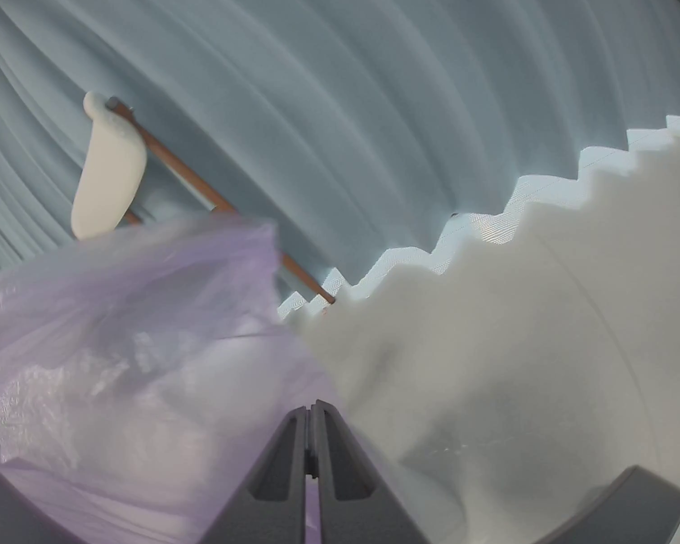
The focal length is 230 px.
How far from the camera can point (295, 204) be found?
1.602ft

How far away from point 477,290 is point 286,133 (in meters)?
0.471

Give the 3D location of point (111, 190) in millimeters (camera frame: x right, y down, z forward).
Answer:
(-556, -219, 400)

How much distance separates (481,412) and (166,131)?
75.9 centimetres

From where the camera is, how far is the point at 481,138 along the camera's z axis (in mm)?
355

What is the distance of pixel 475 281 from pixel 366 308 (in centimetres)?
24.8

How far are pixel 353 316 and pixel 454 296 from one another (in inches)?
9.36

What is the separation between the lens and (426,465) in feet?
0.812

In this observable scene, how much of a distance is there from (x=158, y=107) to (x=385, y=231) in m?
0.583

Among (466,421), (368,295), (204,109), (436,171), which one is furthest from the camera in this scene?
(368,295)

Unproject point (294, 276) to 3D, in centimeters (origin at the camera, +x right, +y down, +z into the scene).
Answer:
(-12.6, 1.2, 63.6)

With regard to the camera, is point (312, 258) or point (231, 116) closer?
point (231, 116)

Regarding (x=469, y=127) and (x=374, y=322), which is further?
(x=374, y=322)

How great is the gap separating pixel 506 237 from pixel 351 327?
394 millimetres

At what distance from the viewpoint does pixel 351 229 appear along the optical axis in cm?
55.6

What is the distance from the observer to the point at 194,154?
0.423m

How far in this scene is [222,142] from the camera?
1.253ft

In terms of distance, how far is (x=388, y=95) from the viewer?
36.2 centimetres

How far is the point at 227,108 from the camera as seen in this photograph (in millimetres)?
360

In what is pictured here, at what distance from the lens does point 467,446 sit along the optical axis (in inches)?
9.39

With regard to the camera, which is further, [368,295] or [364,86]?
[368,295]

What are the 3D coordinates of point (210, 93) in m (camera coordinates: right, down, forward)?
(-0.229, -0.338, 0.333)

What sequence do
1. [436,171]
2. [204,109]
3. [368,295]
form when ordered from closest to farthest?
1. [204,109]
2. [436,171]
3. [368,295]
